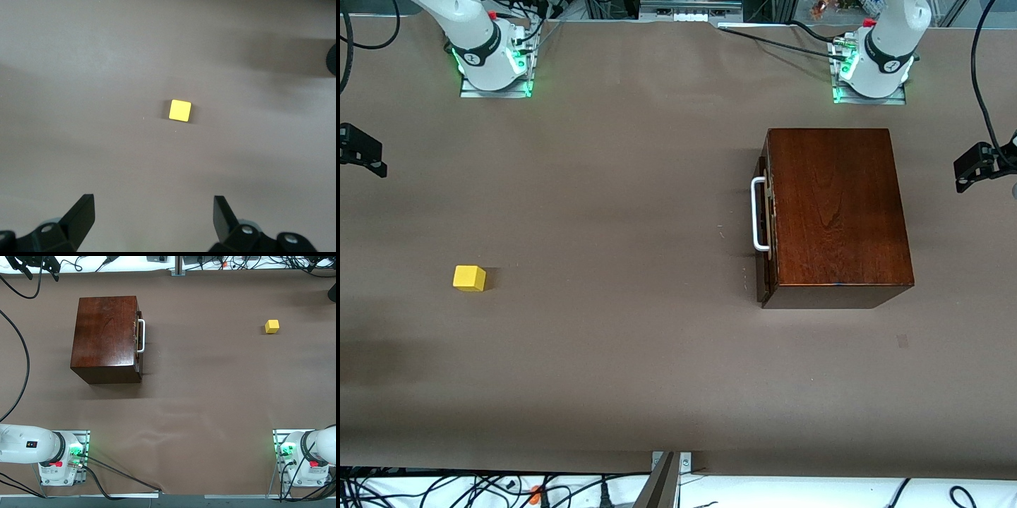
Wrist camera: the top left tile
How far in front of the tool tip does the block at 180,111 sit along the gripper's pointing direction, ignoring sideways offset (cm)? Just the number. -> 36.7
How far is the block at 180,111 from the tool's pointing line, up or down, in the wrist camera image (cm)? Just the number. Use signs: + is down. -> -5.8
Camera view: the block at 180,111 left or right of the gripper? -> right
